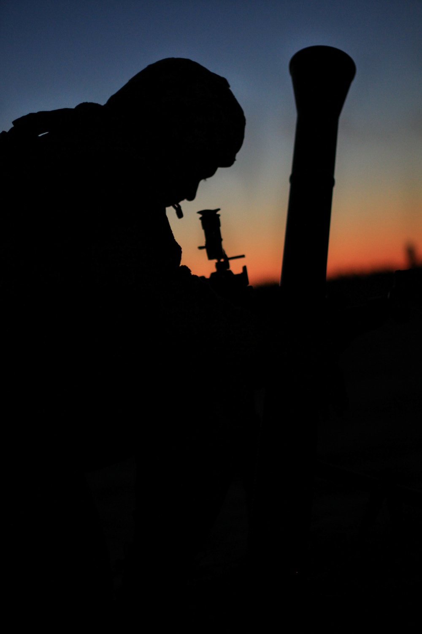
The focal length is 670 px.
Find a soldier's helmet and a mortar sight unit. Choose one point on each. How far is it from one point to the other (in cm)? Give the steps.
Soldier's helmet: at (182, 111), depth ≈ 117.0 cm
Mortar sight unit: at (218, 253), depth ≈ 154.9 cm
Difference across the image ≈ 22.3 cm
Depth difference = 154.9 − 117.0 = 37.9 cm
Total distance = √(difference across the image² + depth difference²) = √(22.3² + 37.9²) = 44.0 cm
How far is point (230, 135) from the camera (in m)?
1.226
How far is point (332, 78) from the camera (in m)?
1.359
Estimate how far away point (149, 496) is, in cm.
108.5
